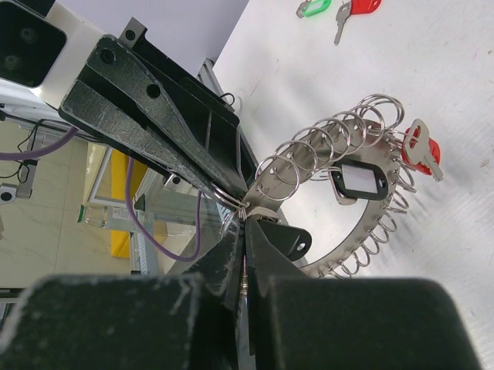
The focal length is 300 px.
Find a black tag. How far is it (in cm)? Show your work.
Position in the image: (360, 180)
Opposite edges: (358, 198), (361, 162)
Span in pixels = √((361 - 358)² + (198 - 162)²) = 36 px
True span ≈ 2.2 cm
Distance = focal length · true span / span in pixels = 300 · 2.2 / 36 = 18.3 cm
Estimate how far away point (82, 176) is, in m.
2.926
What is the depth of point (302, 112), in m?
0.402
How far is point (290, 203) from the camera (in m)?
0.387
